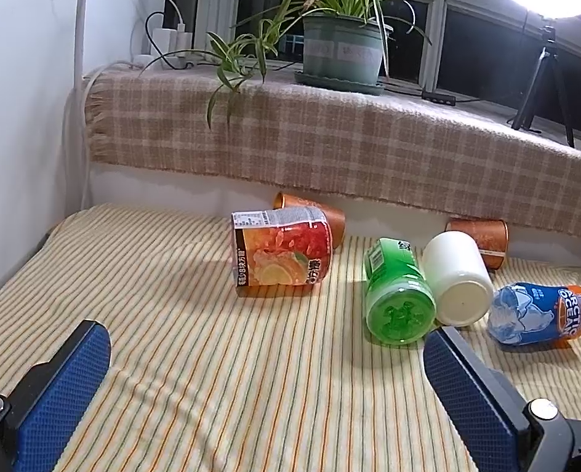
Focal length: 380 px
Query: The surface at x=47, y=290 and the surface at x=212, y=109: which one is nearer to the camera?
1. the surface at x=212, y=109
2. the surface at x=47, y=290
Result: 2.
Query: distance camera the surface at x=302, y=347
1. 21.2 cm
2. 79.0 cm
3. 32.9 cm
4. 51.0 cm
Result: 3.
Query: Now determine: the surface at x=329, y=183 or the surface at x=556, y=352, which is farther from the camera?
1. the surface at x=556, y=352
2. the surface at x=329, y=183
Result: 2.
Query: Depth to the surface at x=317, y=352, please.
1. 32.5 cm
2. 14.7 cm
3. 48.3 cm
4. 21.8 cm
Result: 1.
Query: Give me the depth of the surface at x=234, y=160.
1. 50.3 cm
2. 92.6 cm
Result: 1.
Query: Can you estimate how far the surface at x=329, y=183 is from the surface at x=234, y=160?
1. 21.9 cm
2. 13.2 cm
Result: 2.
